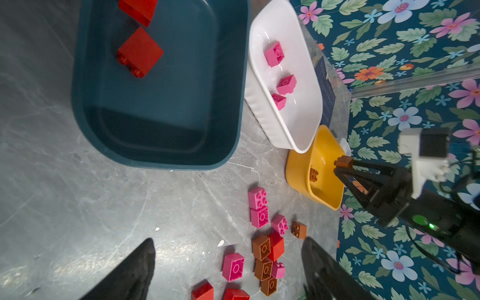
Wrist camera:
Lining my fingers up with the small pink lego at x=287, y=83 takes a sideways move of 12 centimetres to the right.
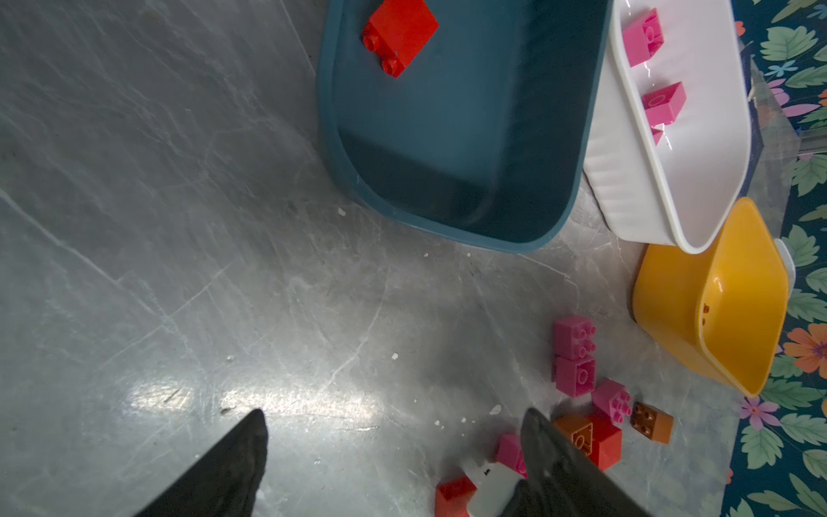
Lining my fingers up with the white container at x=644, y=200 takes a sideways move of 21 centimetres to the right.
